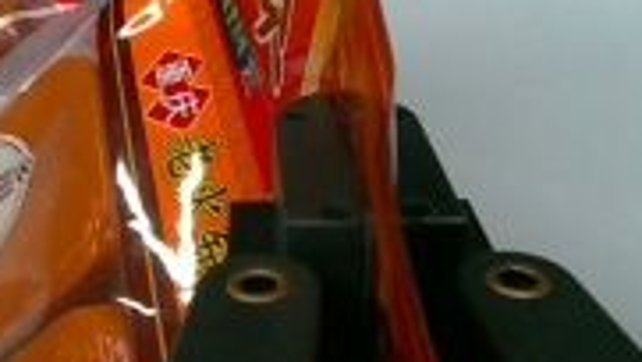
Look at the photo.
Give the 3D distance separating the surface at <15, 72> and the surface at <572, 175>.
~18.7 centimetres
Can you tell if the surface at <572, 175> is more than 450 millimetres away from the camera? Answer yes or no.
No
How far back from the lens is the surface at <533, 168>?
~21.9 centimetres
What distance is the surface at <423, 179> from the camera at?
~8.9 centimetres
